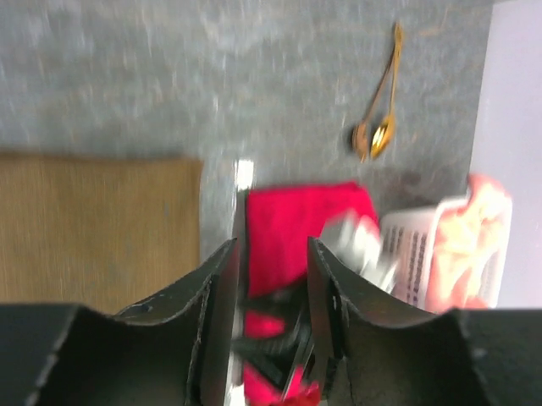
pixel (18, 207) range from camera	229 mm
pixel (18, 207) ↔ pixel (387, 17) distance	501 mm
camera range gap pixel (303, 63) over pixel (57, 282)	132 mm
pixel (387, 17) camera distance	474 mm
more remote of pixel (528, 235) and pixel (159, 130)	Pixel (528, 235)
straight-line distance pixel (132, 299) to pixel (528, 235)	790 mm
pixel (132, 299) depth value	294 mm
